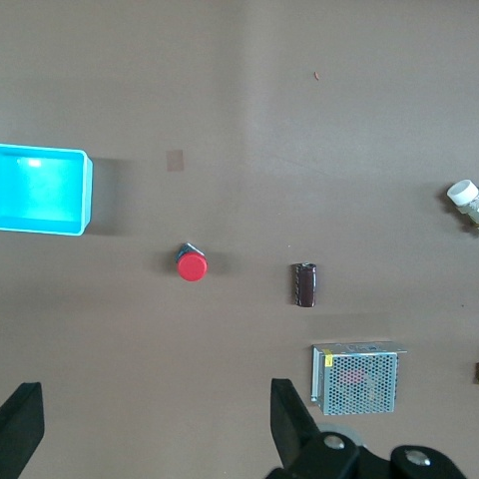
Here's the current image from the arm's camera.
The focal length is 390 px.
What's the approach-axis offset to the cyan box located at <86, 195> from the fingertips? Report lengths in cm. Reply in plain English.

35.7 centimetres or so.

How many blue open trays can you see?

One

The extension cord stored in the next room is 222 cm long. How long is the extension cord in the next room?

The extension cord is 222 cm long.

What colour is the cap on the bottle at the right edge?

White

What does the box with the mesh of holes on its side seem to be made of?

Metal

